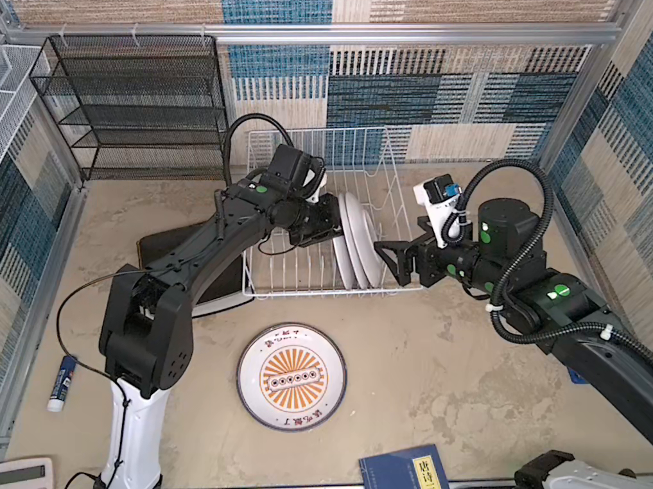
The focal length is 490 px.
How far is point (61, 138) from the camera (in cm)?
115.4
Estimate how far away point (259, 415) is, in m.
0.83
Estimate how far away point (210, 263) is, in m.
0.59
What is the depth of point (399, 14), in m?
0.96
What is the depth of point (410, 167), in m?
1.25
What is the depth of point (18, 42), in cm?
94.2
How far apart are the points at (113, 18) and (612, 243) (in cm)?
110.7
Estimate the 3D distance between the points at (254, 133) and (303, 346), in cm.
53.2
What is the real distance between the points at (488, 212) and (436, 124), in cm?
65.3
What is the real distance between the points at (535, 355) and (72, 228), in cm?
103.5
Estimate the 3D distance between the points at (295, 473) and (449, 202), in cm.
50.7
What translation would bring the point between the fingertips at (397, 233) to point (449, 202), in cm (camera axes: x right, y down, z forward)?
4.2, -4.4, -12.0
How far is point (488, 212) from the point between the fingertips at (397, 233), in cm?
19.7
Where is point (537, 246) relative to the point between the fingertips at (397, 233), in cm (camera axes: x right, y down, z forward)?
11.7, 0.8, -20.0
